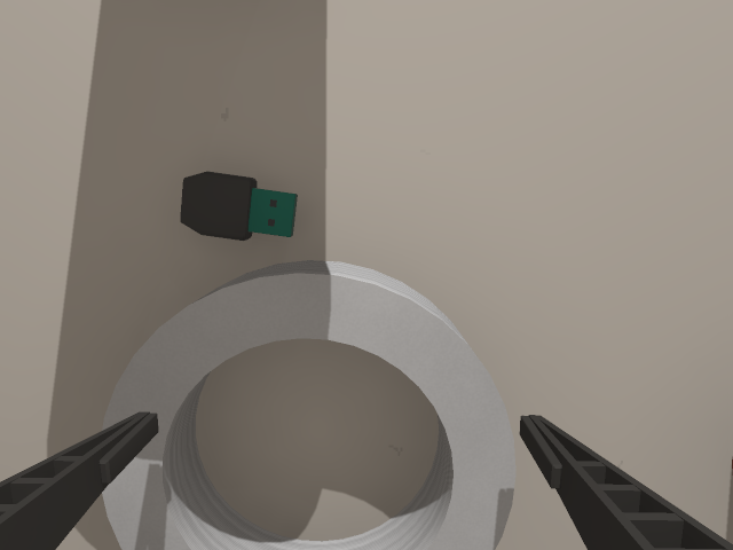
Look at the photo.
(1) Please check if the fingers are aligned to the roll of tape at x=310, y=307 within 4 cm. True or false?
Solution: true
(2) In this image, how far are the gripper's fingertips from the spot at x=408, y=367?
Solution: 2.2 cm
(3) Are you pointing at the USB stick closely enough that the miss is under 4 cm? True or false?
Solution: false
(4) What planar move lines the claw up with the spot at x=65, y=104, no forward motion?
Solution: left by 7.7 cm, up by 7.8 cm
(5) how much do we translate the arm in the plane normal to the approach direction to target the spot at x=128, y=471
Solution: left by 5.5 cm, down by 1.8 cm
